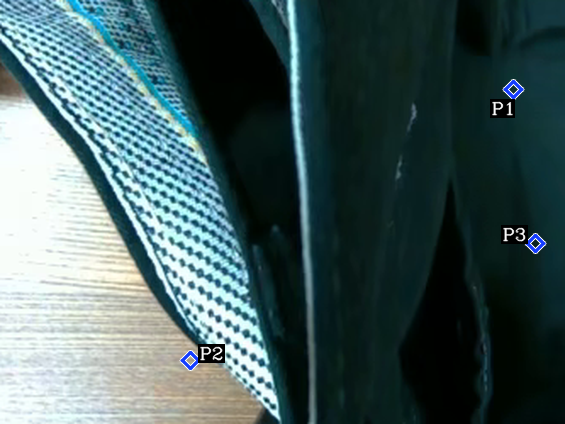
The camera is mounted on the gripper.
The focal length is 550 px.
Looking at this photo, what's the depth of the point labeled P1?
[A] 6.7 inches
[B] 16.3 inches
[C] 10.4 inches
C

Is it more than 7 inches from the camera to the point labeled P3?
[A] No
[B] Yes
B

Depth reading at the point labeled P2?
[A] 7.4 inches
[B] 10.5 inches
B

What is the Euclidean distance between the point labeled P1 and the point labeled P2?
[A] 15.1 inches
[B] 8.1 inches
B

